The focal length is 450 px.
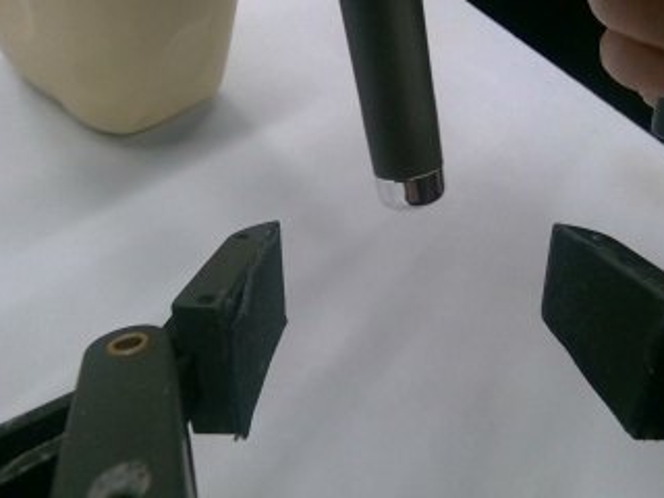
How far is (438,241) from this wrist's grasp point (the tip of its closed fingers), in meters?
0.15

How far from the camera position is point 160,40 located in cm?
19.1

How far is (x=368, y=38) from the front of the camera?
0.10m

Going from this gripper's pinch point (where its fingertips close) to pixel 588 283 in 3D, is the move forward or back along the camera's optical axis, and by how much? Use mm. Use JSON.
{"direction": "back", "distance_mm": 23}

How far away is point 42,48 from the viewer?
7.74 inches

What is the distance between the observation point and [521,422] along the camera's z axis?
0.682 feet

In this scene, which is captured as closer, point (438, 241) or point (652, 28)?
point (652, 28)

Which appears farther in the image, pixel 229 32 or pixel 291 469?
pixel 229 32

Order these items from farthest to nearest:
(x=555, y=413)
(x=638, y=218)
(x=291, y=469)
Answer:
(x=638, y=218) > (x=555, y=413) > (x=291, y=469)

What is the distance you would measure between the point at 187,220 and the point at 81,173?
51 mm

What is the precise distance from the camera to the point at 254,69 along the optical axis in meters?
0.29

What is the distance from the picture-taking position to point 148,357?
0.227 ft

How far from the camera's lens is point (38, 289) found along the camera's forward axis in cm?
17.9

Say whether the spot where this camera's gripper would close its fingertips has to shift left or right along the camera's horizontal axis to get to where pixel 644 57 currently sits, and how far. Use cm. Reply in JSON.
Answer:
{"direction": "right", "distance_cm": 7.1}

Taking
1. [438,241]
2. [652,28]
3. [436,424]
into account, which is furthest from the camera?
[438,241]

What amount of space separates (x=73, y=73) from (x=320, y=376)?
0.538 ft

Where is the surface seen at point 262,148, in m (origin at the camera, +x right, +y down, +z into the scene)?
(-0.038, -0.056, 0.255)

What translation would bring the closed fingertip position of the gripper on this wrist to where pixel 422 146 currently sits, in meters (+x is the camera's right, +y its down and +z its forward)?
(0.004, -0.028, 0.002)

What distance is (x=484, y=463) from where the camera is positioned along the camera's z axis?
0.627 feet

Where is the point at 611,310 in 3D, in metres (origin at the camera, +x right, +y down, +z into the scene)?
(0.052, 0.011, 0.080)

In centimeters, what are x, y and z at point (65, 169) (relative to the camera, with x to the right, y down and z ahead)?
(-11.9, -3.6, 21.1)

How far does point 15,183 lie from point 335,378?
0.519 ft

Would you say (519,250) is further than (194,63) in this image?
Yes

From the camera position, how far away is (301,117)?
0.28m

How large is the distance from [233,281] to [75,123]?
0.630 feet

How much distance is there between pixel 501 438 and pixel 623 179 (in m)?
0.27

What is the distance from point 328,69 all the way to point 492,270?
7.01 inches
